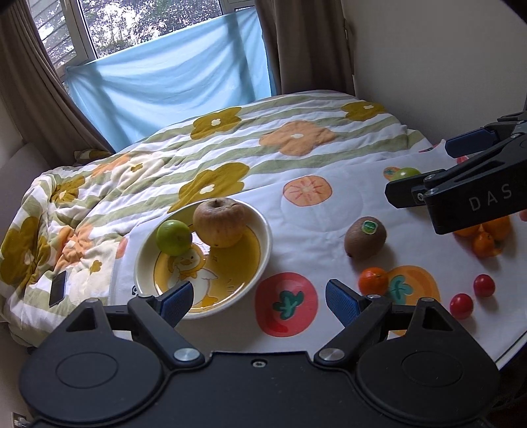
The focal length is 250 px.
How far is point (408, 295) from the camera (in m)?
0.247
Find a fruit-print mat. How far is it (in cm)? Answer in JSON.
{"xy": [296, 329], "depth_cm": 25.4}
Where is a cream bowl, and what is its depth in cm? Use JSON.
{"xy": [142, 263], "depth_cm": 32.6}
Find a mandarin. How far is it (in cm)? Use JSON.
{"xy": [373, 280], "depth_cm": 24.5}
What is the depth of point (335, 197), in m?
0.384
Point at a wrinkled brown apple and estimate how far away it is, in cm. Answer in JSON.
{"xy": [220, 222], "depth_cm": 30.3}
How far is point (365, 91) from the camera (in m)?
1.219
